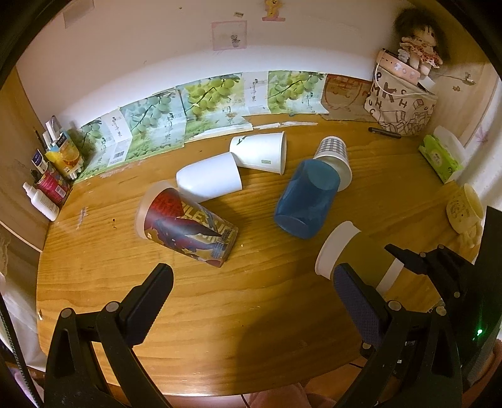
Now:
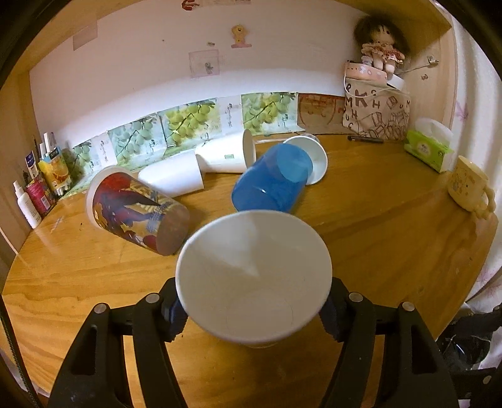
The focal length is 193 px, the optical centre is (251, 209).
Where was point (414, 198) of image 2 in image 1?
[415, 213]
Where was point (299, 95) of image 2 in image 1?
[327, 75]
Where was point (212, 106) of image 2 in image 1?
[237, 80]
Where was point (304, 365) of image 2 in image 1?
[317, 341]
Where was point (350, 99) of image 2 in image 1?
[377, 88]
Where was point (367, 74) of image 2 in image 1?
[401, 72]
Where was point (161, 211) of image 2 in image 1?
[223, 242]
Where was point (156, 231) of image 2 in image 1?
[220, 257]
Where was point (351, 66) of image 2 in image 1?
[386, 57]
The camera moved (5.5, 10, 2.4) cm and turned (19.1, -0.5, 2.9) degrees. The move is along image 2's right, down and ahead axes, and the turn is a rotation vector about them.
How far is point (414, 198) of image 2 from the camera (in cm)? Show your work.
Match in image 1: (415, 213)
Lens distortion: too large to triangulate
Estimated depth ≈ 23.4 cm
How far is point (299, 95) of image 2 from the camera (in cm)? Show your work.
Match in image 1: (327, 75)
Lens distortion: too large to triangulate
Estimated depth ≈ 44.9 cm
